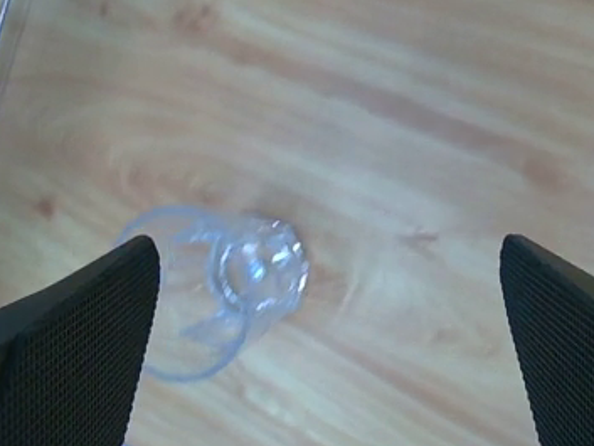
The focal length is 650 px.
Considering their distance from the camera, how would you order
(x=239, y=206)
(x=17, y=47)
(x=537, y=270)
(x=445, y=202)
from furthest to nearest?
(x=17, y=47) > (x=239, y=206) > (x=445, y=202) > (x=537, y=270)

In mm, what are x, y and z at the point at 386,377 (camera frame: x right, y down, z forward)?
(50, 86, 373)

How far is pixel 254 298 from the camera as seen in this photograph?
40.2 centimetres

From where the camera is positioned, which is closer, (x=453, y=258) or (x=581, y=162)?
(x=581, y=162)

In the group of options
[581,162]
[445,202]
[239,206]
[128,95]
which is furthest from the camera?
[128,95]

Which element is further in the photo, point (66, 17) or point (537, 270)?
point (66, 17)

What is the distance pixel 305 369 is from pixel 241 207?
10.3 centimetres

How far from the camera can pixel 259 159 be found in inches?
15.56

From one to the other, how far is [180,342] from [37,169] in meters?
0.16

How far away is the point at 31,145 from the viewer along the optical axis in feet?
1.52

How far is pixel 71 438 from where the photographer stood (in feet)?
0.34

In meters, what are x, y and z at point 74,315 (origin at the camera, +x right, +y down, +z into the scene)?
(-0.034, 0.014, 0.104)

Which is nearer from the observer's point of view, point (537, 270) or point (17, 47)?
point (537, 270)

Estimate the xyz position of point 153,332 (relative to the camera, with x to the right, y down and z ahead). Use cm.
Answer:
(-9.1, 6.9, 43.3)

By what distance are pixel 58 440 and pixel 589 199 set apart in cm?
29.3

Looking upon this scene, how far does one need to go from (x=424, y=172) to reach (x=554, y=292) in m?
0.25

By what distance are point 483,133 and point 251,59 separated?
5.79 inches

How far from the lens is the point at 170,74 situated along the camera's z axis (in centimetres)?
41.6

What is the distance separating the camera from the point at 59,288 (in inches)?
4.35

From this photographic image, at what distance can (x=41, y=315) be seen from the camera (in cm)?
9.7

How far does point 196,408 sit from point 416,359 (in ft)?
0.48

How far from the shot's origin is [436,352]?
361 millimetres

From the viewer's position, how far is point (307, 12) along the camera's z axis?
377 mm
